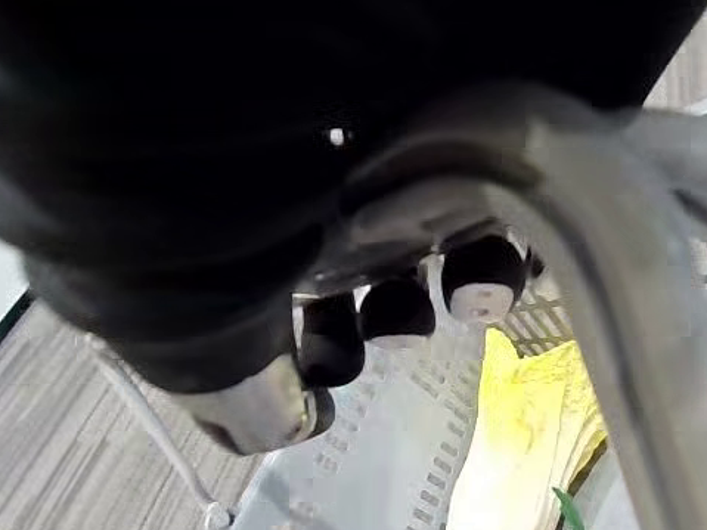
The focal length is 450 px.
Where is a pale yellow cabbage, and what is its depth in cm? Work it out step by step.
Position in the image: (518, 448)
Edges: (469, 450), (578, 473)
Apparent size = sqrt((578 - 469)^2 + (473 - 450)^2) = 111 px
Real size ≈ 7.9 cm
Distance = focal length * real size / apparent size = 450 * 7.9 / 111 = 32.0 cm
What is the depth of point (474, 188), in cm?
6.3
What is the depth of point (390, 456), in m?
0.317
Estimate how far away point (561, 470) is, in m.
0.296
